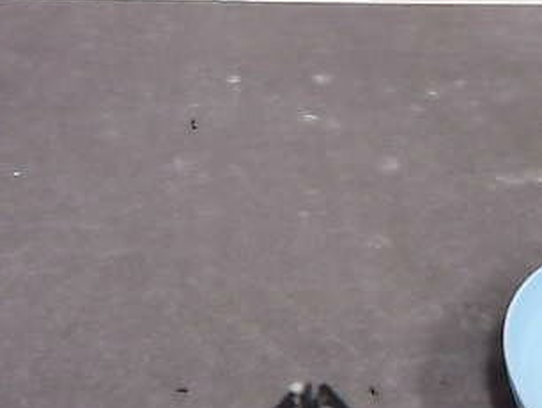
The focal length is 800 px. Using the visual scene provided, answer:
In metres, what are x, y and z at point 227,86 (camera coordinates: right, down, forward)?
(-0.030, -0.083, 0.577)

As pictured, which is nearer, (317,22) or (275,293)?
(275,293)

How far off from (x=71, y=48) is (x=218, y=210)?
0.892 feet

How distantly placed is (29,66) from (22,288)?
0.918ft

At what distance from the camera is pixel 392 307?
352mm

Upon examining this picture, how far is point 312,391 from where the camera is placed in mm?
304

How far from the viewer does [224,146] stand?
492mm

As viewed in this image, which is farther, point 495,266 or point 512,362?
point 495,266

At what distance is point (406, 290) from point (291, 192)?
103mm

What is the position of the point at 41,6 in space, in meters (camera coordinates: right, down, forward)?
(-0.198, -0.170, 0.722)

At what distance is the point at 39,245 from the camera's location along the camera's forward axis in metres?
0.390

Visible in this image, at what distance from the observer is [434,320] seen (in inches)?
13.58

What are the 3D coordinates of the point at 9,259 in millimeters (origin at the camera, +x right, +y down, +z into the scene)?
(-121, 26, 379)

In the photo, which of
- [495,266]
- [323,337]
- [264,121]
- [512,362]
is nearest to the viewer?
[512,362]

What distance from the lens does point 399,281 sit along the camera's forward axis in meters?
0.370

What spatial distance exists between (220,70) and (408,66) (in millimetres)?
144

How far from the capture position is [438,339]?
33.4 centimetres

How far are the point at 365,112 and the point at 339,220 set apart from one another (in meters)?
0.146

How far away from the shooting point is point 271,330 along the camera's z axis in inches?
13.23

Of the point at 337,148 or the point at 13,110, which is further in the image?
the point at 13,110

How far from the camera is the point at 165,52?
63.2 cm

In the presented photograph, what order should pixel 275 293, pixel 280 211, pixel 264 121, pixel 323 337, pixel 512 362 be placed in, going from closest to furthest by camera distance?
1. pixel 512 362
2. pixel 323 337
3. pixel 275 293
4. pixel 280 211
5. pixel 264 121

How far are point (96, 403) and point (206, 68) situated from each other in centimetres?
35.6
